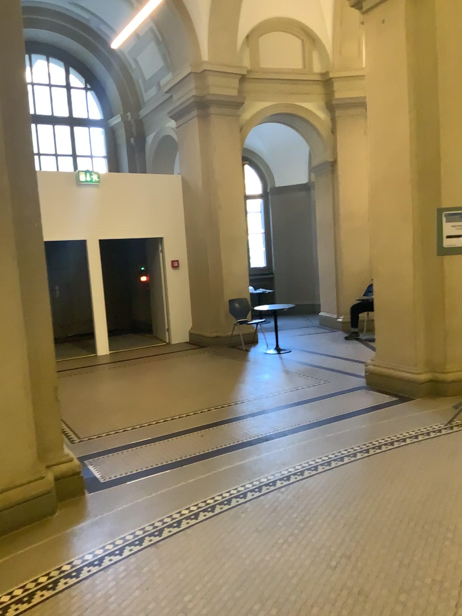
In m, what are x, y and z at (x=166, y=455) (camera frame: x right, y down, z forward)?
(-0.50, 1.21, 4.03)

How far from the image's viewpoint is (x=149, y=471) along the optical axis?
146 inches

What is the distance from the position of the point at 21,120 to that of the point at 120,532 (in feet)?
8.61

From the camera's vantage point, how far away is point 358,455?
3.81m

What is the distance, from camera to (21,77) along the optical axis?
11.0 feet

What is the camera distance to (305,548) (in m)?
2.64

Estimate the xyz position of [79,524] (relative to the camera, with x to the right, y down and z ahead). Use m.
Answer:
(-0.90, 1.33, 3.04)

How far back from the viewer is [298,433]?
434 cm

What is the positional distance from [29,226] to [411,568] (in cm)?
291

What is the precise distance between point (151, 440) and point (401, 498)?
2.12 meters

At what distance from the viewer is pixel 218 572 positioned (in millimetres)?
2488

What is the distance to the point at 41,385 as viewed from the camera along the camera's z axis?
331 cm

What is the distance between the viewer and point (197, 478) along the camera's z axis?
11.7 feet

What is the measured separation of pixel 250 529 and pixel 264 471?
30.2 inches

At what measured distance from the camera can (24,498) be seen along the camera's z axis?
3096mm

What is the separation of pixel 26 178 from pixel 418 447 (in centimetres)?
339

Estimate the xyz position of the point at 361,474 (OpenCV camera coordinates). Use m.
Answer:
(0.89, 1.18, 3.48)
